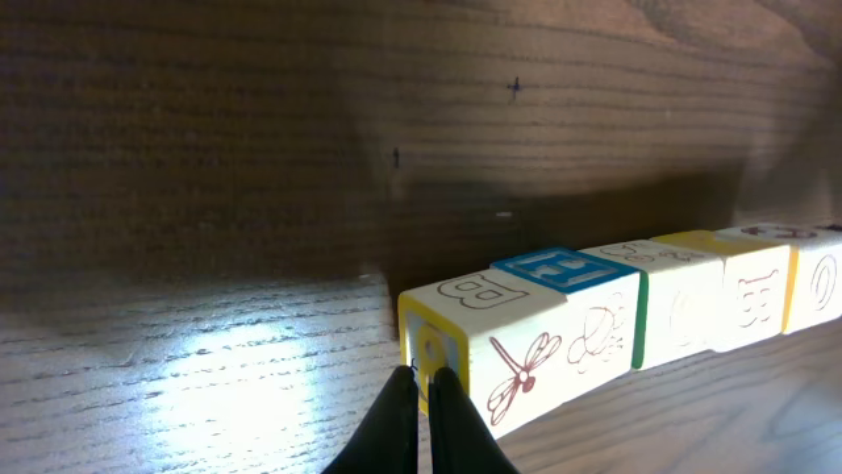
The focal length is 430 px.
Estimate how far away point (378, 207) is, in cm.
10.9
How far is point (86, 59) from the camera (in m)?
0.076
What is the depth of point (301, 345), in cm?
11.1
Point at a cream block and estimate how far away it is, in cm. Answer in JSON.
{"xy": [682, 271], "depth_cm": 12.0}
